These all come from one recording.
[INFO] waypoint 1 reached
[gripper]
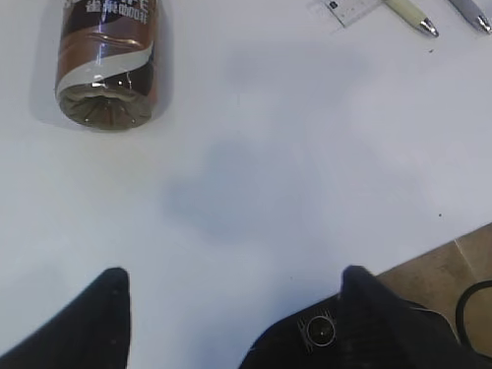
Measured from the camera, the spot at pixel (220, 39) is 343 mm away.
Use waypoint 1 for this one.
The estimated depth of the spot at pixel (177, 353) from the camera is 289 mm.
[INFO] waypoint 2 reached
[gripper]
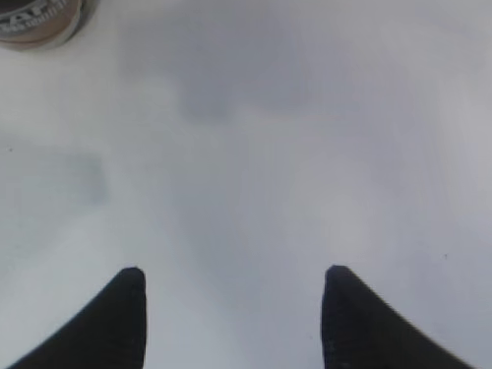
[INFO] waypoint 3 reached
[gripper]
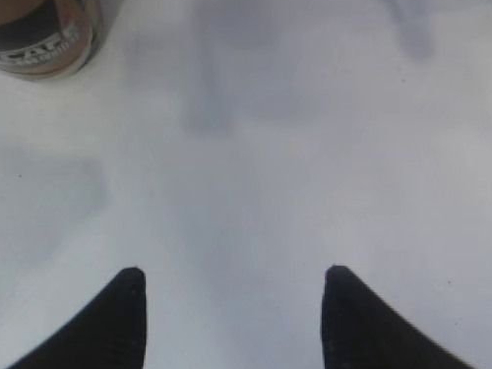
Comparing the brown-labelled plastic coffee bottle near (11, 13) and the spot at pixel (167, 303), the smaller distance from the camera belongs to the brown-labelled plastic coffee bottle near (11, 13).
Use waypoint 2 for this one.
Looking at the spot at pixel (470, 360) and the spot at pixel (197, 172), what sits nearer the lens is the spot at pixel (197, 172).
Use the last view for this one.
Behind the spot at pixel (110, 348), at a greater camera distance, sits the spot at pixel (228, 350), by 158 mm.
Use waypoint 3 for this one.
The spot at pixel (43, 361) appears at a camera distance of 77 mm.
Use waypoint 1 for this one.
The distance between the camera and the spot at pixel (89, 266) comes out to 291 mm.
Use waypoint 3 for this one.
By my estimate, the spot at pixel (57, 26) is 161 mm from the camera.
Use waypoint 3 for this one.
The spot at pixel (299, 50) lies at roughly 250 mm from the camera.
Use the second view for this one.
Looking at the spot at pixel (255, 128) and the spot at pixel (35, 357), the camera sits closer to the spot at pixel (35, 357).
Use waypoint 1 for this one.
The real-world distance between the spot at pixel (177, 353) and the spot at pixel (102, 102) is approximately 154 mm.
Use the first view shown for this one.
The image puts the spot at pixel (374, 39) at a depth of 366 mm.
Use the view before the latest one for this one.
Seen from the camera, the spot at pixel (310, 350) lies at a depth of 255 mm.
